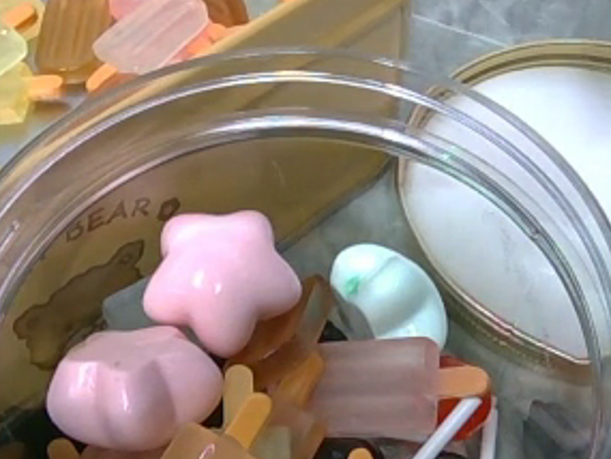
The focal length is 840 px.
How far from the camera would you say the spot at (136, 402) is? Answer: Roughly 0.110m
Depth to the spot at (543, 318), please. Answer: Roughly 0.165m
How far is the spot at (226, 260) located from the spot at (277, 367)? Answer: Roughly 0.018m
